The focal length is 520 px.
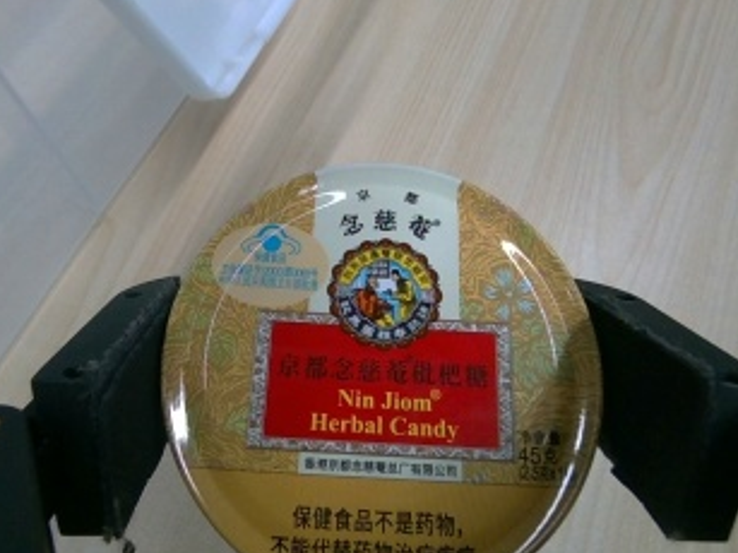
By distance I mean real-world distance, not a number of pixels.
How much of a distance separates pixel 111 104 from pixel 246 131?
0.053 m

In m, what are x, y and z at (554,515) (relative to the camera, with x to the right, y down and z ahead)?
(0.026, 0.034, 0.075)

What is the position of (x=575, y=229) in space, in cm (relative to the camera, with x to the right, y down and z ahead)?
(7.6, -1.7, 20.1)

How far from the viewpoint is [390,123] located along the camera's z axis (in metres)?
0.206

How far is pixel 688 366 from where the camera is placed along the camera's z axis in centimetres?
7.1

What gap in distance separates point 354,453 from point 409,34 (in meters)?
0.197

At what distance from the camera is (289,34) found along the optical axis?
8.45 inches

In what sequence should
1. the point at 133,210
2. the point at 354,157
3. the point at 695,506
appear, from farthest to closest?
the point at 354,157 → the point at 133,210 → the point at 695,506

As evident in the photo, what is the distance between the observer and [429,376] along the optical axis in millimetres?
78

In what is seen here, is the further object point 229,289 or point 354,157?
point 354,157

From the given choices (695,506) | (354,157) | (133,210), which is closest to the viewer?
(695,506)

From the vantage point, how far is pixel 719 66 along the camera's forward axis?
240 millimetres

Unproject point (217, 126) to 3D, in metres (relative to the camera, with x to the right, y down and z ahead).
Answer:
(-0.058, -0.057, 0.195)

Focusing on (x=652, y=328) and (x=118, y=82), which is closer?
(x=652, y=328)

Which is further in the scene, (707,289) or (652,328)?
(707,289)

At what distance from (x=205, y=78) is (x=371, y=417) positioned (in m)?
0.100

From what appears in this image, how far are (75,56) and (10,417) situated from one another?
0.187 m

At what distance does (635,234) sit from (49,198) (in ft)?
0.704

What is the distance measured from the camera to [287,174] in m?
0.192

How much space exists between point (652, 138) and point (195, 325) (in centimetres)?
21.1

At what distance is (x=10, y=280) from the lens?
0.163 m

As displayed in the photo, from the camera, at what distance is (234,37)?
139mm

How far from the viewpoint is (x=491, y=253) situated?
8.3 centimetres
